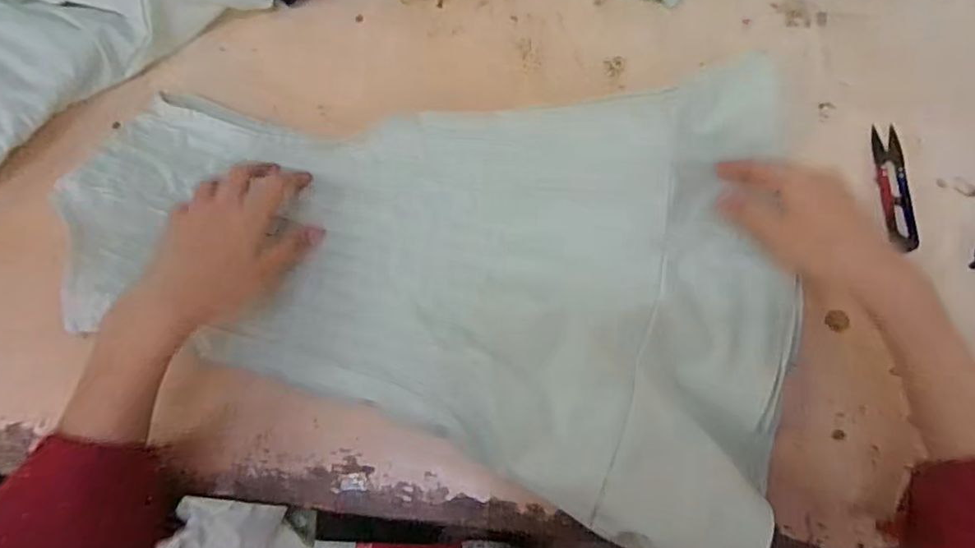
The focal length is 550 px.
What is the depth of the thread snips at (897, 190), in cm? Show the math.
Opposite edges: (887, 127), (910, 252)
True size ~ 10.8 cm
Size in the image = sqrt((910 - 887)**2 + (252 - 127)**2) = 127 px
Depth = focal length * true size / size in the image = 550 * 10.8 / 127 = 46.8 cm
